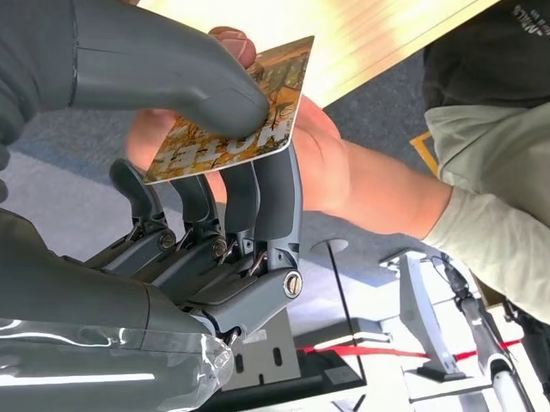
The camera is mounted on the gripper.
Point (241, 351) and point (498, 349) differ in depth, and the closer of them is point (241, 351).
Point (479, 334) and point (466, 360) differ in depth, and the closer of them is point (479, 334).
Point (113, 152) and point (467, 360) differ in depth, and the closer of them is point (113, 152).
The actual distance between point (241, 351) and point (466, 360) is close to twelve feet.
